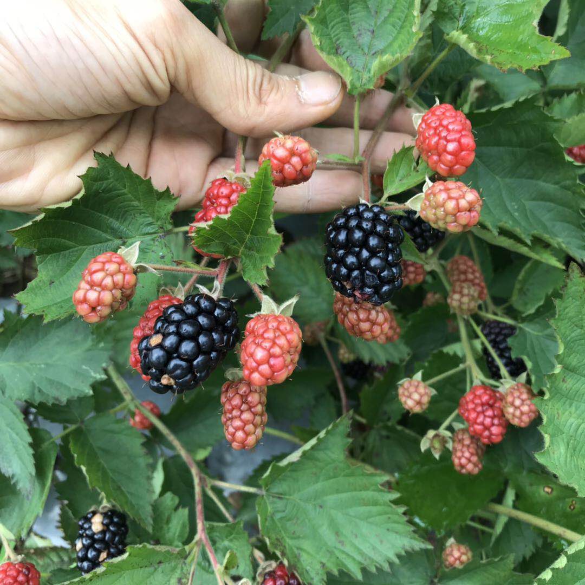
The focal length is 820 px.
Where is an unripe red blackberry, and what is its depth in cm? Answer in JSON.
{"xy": [148, 327], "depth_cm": 25.6}
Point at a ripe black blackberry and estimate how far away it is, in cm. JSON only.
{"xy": [364, 253], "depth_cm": 25.2}
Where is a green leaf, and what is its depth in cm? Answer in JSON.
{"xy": [95, 234], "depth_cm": 28.4}
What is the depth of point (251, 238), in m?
0.256
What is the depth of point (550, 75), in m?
0.342
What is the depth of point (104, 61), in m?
0.296
